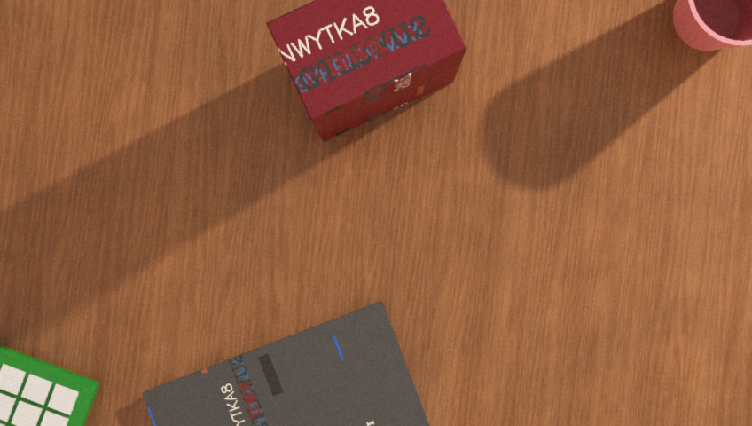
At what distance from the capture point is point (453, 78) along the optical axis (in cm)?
103.8

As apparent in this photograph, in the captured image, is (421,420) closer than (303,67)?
No

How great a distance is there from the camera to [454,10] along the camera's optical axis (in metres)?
1.068

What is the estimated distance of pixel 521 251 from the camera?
106.4 cm

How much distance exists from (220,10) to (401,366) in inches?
10.71

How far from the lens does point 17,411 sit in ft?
3.432

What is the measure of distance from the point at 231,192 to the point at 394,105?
0.422 feet

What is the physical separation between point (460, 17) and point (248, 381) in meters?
0.285

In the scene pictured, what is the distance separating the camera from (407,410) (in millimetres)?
1048

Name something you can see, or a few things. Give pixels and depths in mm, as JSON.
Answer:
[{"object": "box", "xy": [366, 57], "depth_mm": 888}]

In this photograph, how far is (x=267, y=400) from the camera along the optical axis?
1048 mm

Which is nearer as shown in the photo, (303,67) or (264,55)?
(303,67)

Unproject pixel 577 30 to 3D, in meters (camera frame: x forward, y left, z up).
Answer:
(1.067, -0.138, 0.124)

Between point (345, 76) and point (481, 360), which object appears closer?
point (345, 76)

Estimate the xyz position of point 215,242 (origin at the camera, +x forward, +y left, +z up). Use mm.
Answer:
(1065, 109, -20)

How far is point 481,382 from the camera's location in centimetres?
106.2

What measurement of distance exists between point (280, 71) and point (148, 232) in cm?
14.2

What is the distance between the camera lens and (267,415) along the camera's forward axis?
104.8 centimetres
